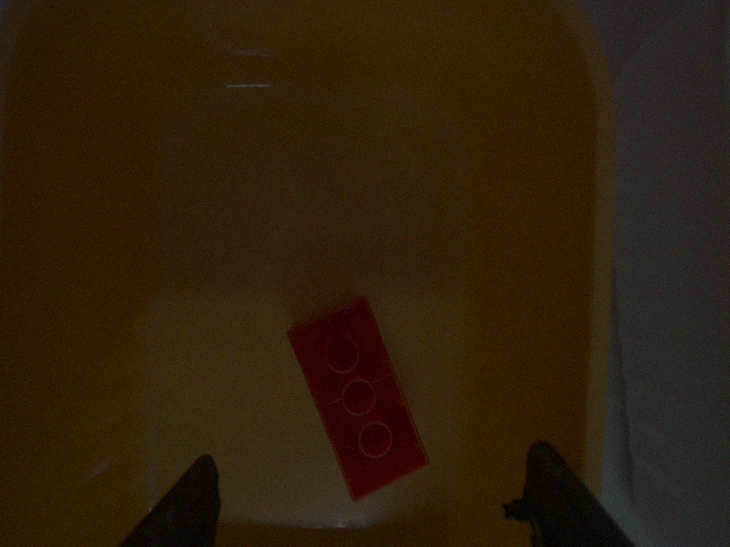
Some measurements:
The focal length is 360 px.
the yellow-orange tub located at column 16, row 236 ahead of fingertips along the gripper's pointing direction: 1 inch.
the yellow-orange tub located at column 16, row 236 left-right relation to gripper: Left.
